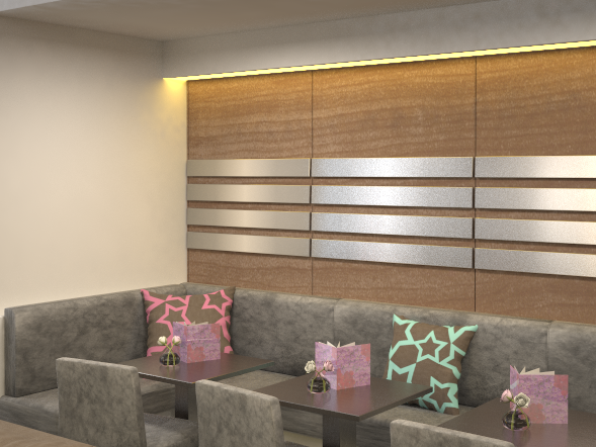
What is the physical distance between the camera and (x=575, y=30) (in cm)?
349

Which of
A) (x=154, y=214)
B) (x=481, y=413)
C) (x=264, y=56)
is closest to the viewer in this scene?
(x=481, y=413)

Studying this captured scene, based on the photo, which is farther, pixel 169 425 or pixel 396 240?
pixel 396 240

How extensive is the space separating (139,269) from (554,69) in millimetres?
2379

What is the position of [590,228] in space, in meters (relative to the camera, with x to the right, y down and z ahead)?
(1.20, 0.02, 3.67)

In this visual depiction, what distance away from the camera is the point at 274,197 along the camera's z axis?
4664mm

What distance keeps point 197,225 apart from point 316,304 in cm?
102

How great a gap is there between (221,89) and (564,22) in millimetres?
2014

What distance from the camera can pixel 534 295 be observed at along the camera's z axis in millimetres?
3846

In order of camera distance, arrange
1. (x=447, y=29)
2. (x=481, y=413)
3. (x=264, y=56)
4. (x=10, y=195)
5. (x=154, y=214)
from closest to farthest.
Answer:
1. (x=481, y=413)
2. (x=447, y=29)
3. (x=10, y=195)
4. (x=264, y=56)
5. (x=154, y=214)

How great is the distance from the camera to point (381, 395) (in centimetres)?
327

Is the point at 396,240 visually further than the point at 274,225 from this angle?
No

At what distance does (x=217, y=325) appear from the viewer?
3890 millimetres

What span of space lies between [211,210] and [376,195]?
1.08m

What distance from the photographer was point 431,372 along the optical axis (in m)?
3.79

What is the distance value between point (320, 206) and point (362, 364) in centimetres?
127

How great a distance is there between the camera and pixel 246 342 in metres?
4.61

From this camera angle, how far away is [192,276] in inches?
200

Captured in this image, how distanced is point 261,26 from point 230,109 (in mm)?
629

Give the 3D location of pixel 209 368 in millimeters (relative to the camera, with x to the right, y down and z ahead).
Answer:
(-363, 597, 3718)

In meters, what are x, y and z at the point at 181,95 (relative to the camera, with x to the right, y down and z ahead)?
(-0.65, -0.72, 5.00)

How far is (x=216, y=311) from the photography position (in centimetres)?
453

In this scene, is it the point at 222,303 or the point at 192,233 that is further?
the point at 192,233
